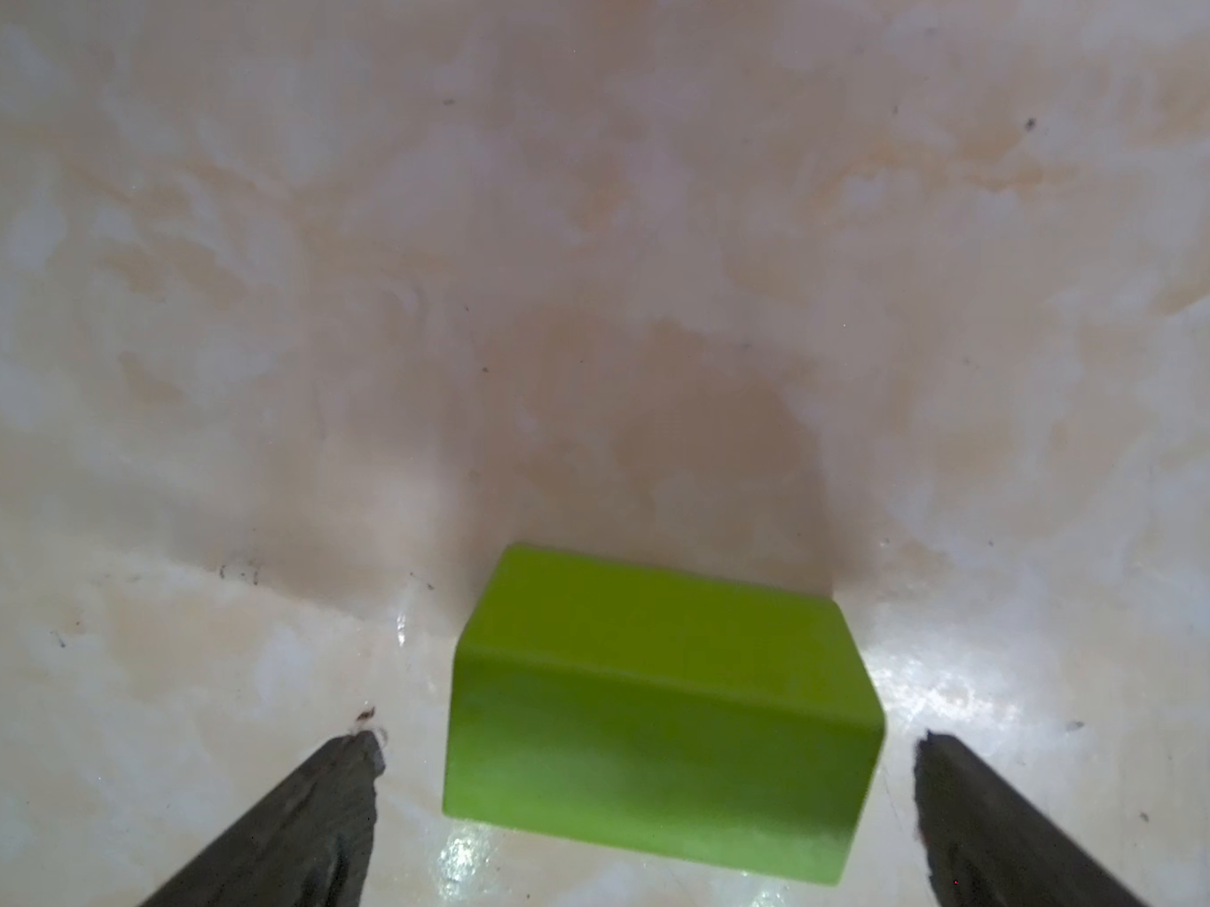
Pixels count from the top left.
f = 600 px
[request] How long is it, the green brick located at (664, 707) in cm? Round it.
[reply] 6 cm.
